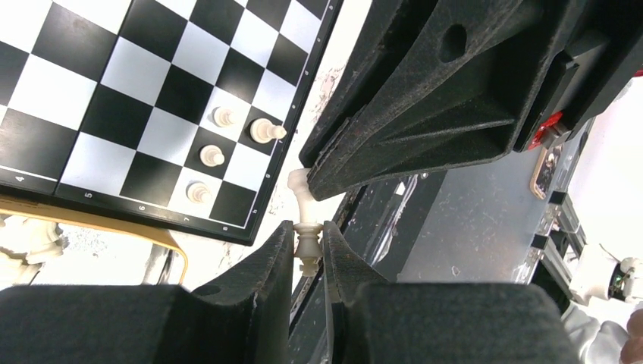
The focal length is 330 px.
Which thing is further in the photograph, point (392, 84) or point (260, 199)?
point (260, 199)

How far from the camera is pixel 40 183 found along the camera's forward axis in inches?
7.45

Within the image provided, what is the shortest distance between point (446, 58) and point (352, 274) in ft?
0.195

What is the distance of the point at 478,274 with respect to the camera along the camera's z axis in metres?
0.577

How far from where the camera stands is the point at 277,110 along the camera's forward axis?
10.71 inches

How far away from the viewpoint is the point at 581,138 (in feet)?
2.519

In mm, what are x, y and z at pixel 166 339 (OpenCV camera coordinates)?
(-16, 15, 32)

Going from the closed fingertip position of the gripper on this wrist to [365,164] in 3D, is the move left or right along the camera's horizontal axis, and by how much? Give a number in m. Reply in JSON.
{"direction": "right", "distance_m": 0.023}

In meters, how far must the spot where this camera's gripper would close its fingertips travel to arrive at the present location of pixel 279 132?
0.111

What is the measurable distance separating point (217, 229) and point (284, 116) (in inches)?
4.23

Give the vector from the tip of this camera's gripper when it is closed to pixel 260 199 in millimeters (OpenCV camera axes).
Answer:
(-47, -7, 128)

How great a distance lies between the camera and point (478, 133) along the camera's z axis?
12.8 centimetres

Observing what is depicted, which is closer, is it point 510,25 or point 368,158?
point 510,25

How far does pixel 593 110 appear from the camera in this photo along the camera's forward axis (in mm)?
104

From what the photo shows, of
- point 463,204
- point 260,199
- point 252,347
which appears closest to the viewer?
point 252,347

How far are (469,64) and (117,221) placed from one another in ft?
0.715

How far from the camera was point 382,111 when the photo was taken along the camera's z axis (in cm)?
10.1

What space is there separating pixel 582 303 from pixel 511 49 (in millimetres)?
1089

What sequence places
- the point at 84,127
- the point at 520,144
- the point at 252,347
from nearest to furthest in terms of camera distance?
the point at 252,347 → the point at 520,144 → the point at 84,127

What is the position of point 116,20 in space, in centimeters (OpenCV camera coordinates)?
(-12.6, -10.0, 19.7)

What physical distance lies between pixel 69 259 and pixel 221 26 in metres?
0.189

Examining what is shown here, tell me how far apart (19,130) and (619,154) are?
1.928 metres

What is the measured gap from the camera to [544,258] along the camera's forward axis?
76.2 cm

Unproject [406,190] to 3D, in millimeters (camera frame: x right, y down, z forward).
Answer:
(104, 6, 415)

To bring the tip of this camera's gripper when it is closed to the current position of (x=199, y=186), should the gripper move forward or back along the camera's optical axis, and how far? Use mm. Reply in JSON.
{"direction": "forward", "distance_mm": 94}

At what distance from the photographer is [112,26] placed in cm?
19.6

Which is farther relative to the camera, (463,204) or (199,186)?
(463,204)
